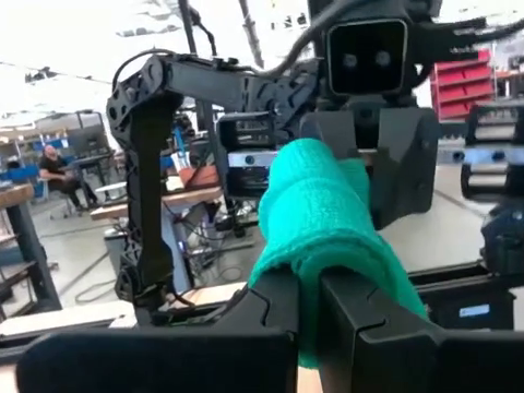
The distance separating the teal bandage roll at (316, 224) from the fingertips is 2 cm.
